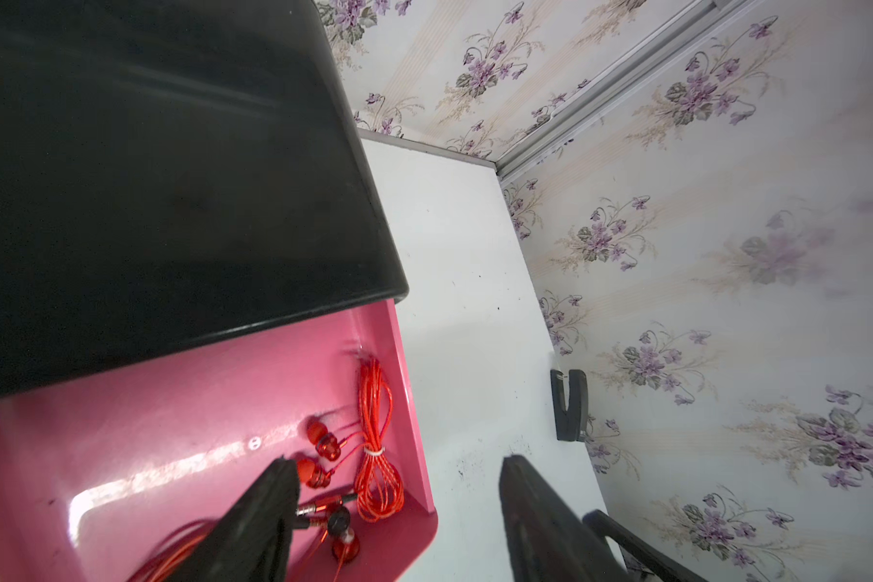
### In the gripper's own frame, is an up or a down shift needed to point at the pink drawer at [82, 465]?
Down.

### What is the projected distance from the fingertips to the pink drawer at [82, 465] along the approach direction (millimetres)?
About 21 mm.

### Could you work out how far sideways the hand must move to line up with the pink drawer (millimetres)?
124 mm to the left.

